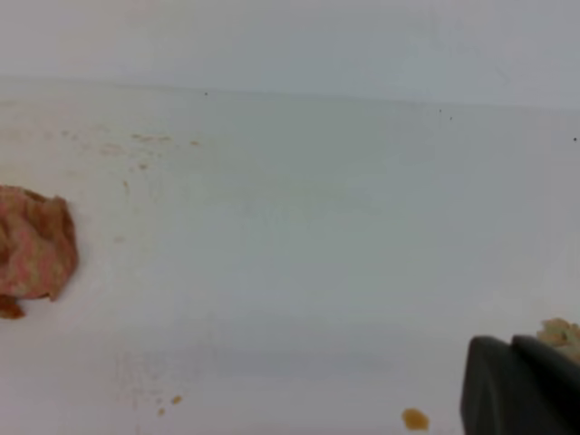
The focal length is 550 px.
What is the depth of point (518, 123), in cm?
41.5
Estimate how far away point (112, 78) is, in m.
0.419
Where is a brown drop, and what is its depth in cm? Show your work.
Position in the image: (416, 420)
Edge pixels: (402, 419), (429, 419)
Span in the image = 429 - 402 = 27 px
Real span ~ 1.2 cm
Depth = focal length * real span / span in the image = 550 * 1.2 / 27 = 24.4 cm
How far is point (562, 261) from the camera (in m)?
0.314
